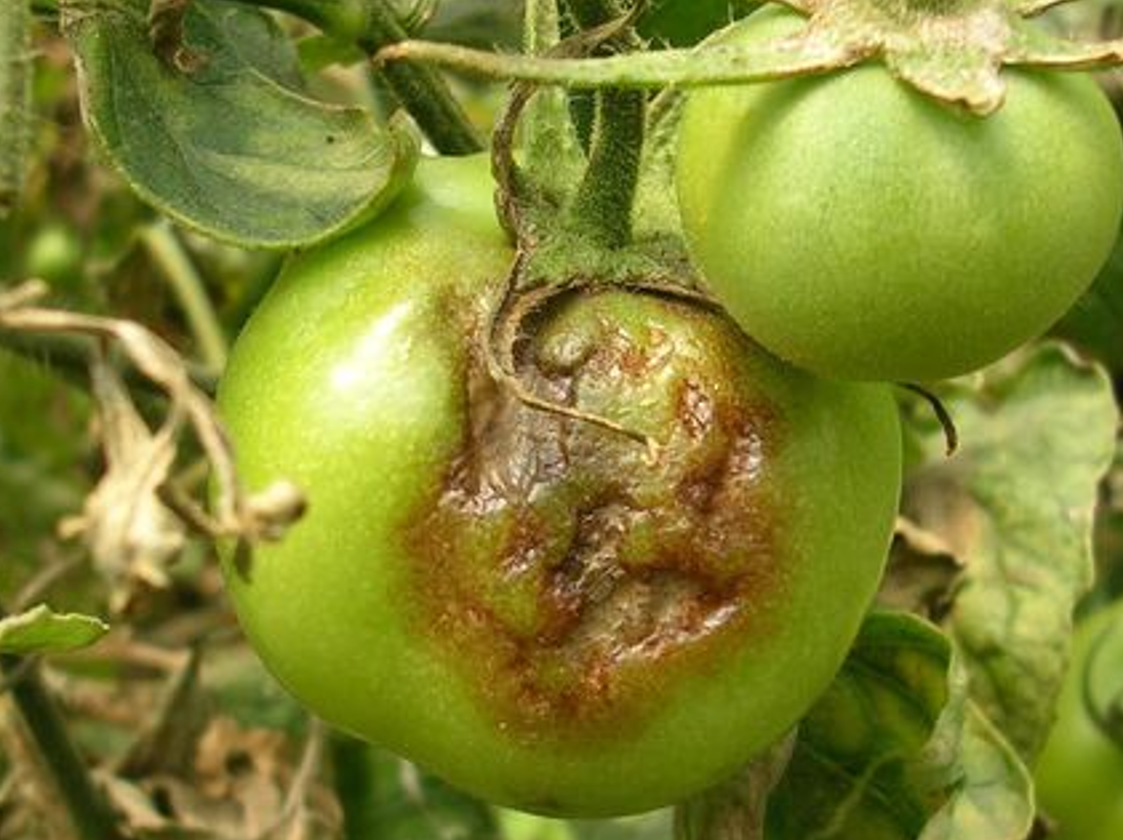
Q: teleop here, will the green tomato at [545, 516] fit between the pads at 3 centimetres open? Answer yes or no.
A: no
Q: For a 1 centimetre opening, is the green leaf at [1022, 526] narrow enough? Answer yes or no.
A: no
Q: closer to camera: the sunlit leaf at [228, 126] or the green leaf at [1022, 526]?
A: the sunlit leaf
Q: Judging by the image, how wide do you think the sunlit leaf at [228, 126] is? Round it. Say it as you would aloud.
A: two centimetres
